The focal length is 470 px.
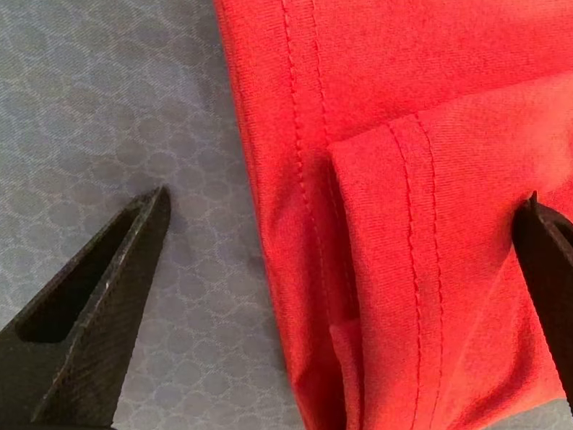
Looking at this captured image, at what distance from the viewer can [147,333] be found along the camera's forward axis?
4.91 inches

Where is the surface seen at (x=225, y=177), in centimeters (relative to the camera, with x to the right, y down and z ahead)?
(-1.5, -0.9, 11.7)

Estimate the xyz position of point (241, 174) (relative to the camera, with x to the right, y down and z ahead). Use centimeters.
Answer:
(-1.1, -1.0, 11.7)

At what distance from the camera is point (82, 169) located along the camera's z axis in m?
0.109

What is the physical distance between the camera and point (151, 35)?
0.344 ft

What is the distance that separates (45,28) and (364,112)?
7.1 cm

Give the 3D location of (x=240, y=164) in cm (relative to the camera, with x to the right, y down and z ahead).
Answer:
(-1.1, -1.2, 11.6)

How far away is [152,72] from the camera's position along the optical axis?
107mm

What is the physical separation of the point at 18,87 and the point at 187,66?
0.036 m

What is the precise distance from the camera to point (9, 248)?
0.365 ft

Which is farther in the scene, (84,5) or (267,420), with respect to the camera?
(267,420)

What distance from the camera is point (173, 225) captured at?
11.8 centimetres

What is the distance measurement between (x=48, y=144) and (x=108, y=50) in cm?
2.5

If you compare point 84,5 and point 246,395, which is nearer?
point 84,5

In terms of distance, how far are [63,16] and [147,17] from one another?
0.017 metres

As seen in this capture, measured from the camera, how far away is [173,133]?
111mm

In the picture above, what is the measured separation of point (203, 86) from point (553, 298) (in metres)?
0.091

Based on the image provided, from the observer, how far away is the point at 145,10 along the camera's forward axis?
103 mm

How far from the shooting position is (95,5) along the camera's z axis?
0.328 feet

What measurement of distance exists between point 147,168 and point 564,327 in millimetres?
98
